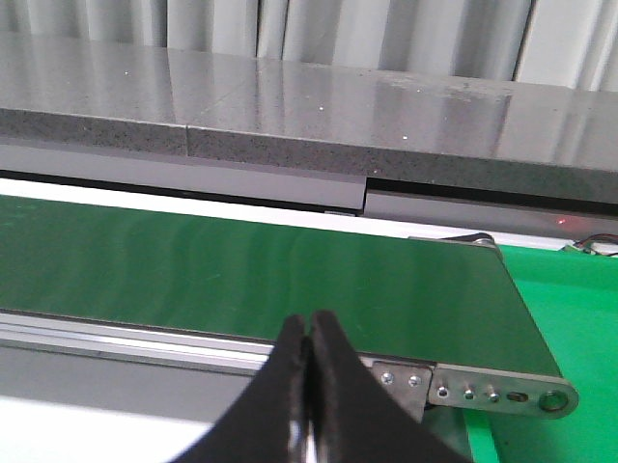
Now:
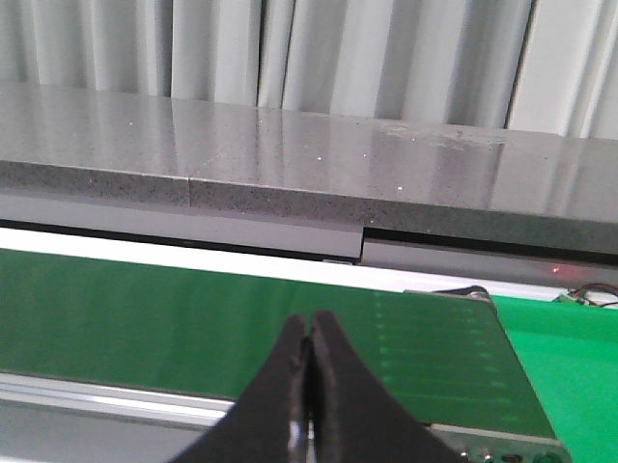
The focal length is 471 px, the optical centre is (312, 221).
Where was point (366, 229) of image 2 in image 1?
[369, 179]
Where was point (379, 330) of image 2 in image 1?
[383, 274]
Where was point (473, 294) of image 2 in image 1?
[479, 241]
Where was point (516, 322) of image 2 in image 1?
[523, 271]
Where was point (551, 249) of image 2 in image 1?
[559, 200]
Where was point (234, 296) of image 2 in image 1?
[234, 241]
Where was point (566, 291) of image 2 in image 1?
[572, 242]
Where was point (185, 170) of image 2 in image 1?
[183, 118]
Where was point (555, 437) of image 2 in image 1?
[562, 376]
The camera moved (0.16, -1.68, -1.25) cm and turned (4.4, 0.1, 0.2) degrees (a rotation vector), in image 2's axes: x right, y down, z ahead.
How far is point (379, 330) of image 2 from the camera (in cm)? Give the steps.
In image 1: (383, 274)
Lens distortion: small
With the camera's turn undone = (383, 274) rotated by (-4.4, -0.1, -0.2) degrees = (383, 311)
Disparity in y = 311 − 330 = -19 px
Pixels from centre = 311 − 221 = 90 px
Depth = (focal length × move down − pixels from centre × move ahead) ÷ disparity = (471 × (-1.68) − 90 × (-1.25)) ÷ (-19) = (-791.28 − (-112.5)) ÷ (-19) = -678.78 ÷ (-19) = 35.7 cm
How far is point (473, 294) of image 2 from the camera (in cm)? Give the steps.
In image 1: (479, 241)
Lens distortion: small
With the camera's turn undone = (479, 241) rotated by (-4.4, -0.1, -0.2) degrees = (479, 277)
Disparity in y = 277 − 294 = -17 px
Pixels from centre = 277 − 221 = 56 px
Depth = (focal length × move down − pixels from centre × move ahead) ÷ disparity = (471 × (-1.68) − 56 × (-1.25)) ÷ (-17) = (-791.28 − (-70)) ÷ (-17) = -721.28 ÷ (-17) = 42.4 cm
